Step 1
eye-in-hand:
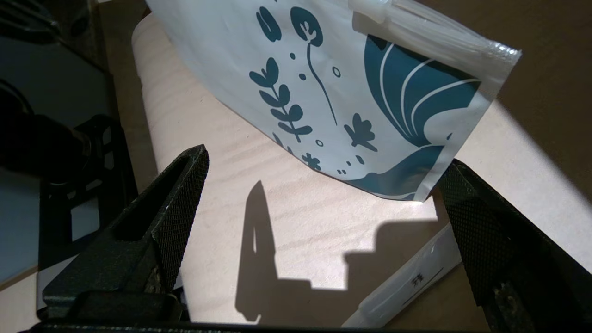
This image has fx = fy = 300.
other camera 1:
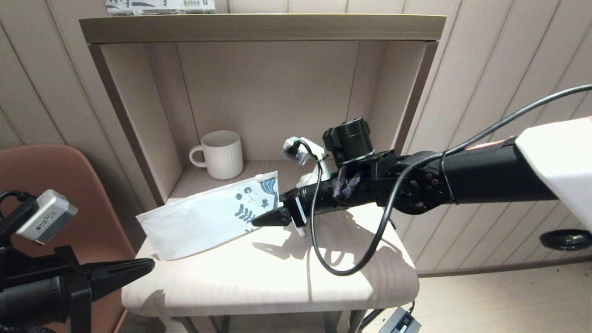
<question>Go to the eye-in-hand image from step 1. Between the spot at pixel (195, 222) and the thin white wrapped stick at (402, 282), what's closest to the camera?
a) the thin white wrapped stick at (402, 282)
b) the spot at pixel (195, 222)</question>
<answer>a</answer>
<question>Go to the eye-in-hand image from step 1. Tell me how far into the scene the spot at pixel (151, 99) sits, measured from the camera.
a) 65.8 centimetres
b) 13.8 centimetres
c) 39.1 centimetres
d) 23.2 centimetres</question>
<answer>d</answer>
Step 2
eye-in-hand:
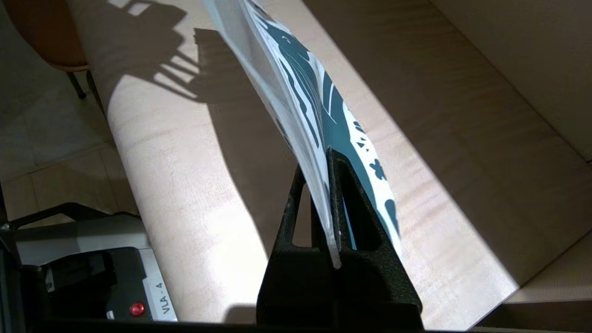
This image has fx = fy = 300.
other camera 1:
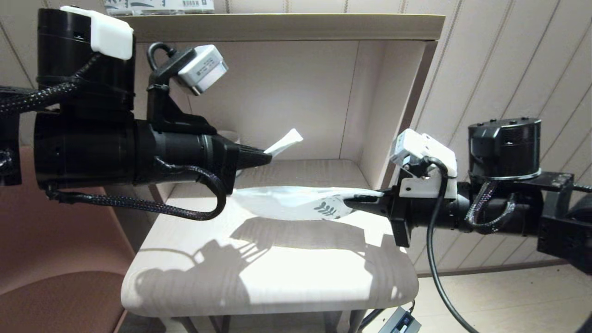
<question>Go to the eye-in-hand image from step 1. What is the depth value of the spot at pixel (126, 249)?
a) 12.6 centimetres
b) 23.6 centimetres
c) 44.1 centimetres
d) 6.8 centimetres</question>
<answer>d</answer>
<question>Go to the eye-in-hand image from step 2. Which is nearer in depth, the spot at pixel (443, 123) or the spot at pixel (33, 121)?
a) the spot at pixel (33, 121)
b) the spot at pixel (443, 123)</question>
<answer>b</answer>
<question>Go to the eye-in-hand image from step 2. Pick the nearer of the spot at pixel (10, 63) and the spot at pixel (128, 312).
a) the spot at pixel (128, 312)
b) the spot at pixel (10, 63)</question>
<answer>a</answer>
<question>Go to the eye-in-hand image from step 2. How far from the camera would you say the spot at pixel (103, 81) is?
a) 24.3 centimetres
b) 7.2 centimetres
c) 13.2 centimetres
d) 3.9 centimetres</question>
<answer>a</answer>
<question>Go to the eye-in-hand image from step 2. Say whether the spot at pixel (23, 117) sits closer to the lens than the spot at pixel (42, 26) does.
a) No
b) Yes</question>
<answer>a</answer>
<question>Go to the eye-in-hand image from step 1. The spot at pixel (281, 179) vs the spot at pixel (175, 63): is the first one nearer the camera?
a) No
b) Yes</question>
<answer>b</answer>
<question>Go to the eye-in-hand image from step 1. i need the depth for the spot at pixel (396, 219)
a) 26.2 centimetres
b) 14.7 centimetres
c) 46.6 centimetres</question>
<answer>b</answer>
